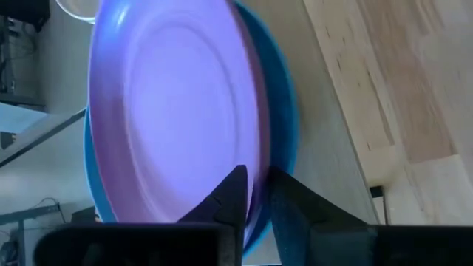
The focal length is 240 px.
With the purple plate seen at [179, 123] as the reference, the blue plate seen at [279, 89] lies to the right in the picture.
toward the blue plate seen at [279, 89], the camera-relative depth direction for the purple plate seen at [179, 123]: closer
